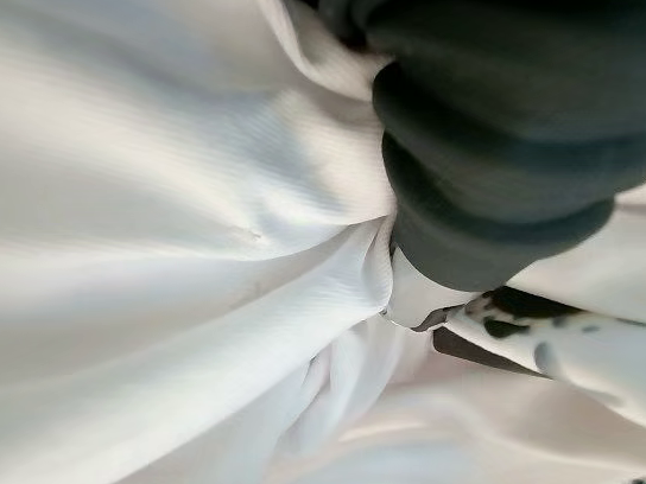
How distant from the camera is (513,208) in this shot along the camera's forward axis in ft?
0.247

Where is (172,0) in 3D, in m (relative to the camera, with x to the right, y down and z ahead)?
(-0.031, -0.050, 0.078)

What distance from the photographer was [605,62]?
52 mm

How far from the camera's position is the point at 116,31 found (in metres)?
0.077

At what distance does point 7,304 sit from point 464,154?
0.117m

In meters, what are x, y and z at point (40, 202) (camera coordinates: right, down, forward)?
(-0.068, -0.010, 0.087)

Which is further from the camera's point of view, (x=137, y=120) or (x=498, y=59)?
(x=137, y=120)

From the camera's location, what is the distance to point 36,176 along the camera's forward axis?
0.279ft

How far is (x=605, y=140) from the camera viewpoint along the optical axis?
6.2 cm

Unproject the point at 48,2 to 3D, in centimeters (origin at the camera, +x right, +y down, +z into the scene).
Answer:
(-5.4, -4.7, 7.3)

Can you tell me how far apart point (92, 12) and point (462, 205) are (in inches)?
3.37

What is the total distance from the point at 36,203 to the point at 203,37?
2.20 inches

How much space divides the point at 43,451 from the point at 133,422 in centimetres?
2.5

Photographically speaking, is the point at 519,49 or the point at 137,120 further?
the point at 137,120

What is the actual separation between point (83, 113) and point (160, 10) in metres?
0.027

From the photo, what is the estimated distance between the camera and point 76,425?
9.6cm

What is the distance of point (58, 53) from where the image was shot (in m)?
0.074

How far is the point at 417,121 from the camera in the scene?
7.0 centimetres

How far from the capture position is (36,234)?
0.088 metres

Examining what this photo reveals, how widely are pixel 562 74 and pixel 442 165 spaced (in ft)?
0.074

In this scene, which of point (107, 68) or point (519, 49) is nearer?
point (519, 49)
